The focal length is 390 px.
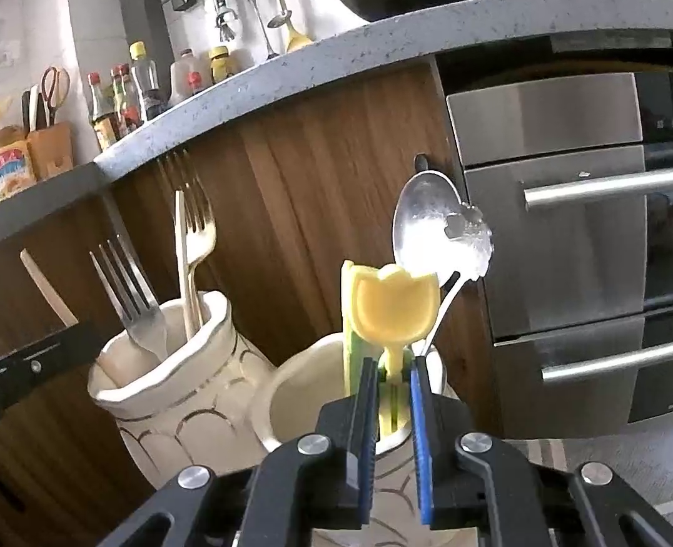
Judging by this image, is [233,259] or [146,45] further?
[146,45]

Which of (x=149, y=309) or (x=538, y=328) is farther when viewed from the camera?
(x=538, y=328)

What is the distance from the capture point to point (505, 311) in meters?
0.415

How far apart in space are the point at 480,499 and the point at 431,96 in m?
0.352

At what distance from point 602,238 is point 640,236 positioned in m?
0.050

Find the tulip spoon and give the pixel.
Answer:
(395, 305)

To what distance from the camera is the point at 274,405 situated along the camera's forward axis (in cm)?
16.0

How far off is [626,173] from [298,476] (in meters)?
0.408

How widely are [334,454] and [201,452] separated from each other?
0.090 meters

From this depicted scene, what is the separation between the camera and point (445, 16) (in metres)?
0.271

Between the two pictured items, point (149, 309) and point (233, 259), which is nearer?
point (149, 309)

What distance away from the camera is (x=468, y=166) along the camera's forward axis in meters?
0.358

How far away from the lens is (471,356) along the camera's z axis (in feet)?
1.483

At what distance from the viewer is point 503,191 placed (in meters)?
0.356

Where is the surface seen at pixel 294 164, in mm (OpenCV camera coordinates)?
(-47, -117, 405)

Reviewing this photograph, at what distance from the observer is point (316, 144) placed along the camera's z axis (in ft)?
1.275

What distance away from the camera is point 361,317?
0.125 metres

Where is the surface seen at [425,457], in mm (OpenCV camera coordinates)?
(19, 41, 77)
